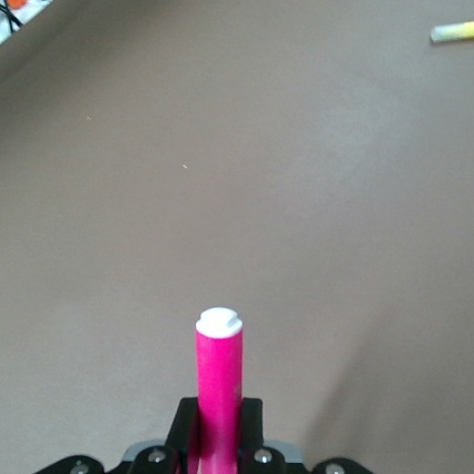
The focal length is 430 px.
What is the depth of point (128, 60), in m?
0.523
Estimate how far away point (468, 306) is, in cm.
40.7
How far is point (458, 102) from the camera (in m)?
0.488
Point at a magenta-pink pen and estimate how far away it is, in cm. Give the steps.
Position in the image: (219, 327)
Edge pixels: (201, 420), (238, 420)
Apparent span = 238 - 201 = 37 px
True span ~ 1.2 cm
Depth = focal length * true span / apparent span = 430 * 1.2 / 37 = 13.9 cm
